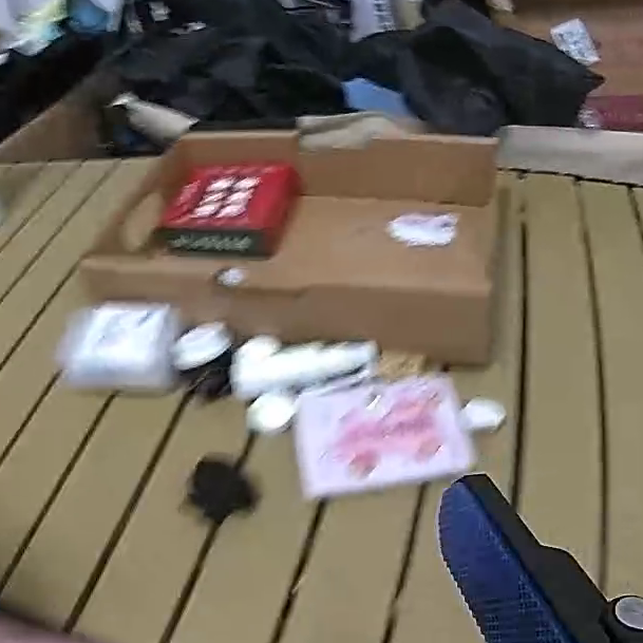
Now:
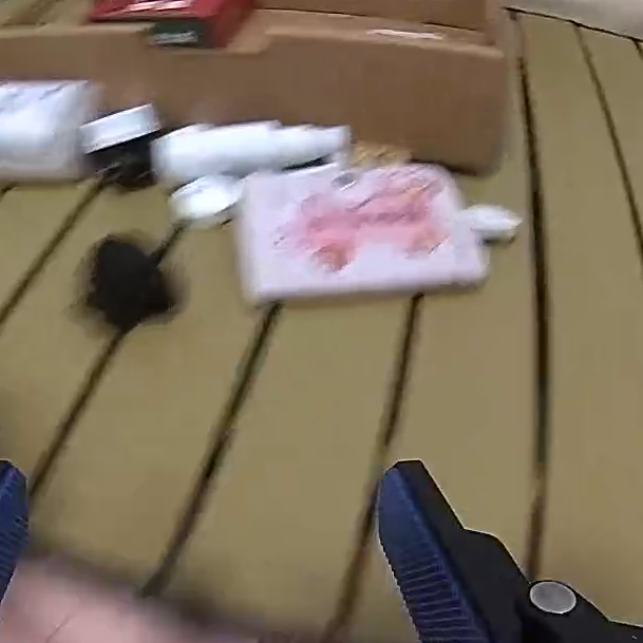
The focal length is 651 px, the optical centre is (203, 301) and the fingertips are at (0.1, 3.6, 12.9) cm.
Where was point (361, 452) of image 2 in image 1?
[383, 595]
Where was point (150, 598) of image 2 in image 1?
out of view
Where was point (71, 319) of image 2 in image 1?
[182, 514]
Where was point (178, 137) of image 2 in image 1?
[247, 358]
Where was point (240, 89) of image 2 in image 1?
[290, 316]
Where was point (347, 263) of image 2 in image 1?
[374, 468]
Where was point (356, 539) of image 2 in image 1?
out of view
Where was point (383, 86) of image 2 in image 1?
[400, 315]
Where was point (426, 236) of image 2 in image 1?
[430, 442]
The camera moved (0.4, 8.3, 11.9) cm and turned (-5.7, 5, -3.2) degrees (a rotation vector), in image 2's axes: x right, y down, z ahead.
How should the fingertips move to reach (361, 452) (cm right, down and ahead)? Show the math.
Match in image 1: (383, 595)
Lens distortion: too large to triangulate
Depth ≈ 22.3 cm
Right of the camera ≈ 5.7 cm
Down from the camera ≈ 5.4 cm
Offset = (right, down, depth) − fingertips = (5.7, 5.4, 22.3) − (0.1, 3.6, 12.9) = (5.6, 1.8, 9.4) cm
Between the fingers? no
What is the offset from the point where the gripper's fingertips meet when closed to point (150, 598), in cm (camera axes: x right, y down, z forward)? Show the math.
Match in image 1: out of view, so can't triangulate
Depth ≈ 19.4 cm
Right of the camera ≈ -1.7 cm
Down from the camera ≈ 9.6 cm
Offset = (right, down, depth) − fingertips = (-1.7, 9.6, 19.4) − (0.1, 3.6, 12.9) = (-1.8, 6.0, 6.5) cm
Between the fingers? no
